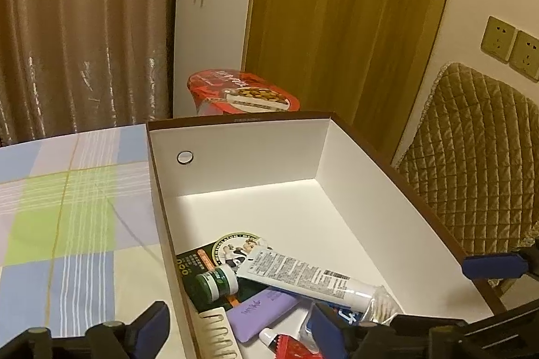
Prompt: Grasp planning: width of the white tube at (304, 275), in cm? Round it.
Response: ~3 cm

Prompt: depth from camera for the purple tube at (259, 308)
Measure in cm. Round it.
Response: ~32 cm

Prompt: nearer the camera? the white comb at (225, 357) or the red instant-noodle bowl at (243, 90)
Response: the white comb

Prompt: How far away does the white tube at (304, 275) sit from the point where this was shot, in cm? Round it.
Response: ~32 cm

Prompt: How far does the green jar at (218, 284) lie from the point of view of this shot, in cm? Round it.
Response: ~33 cm

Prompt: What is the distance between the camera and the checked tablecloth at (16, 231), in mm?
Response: ~379 mm

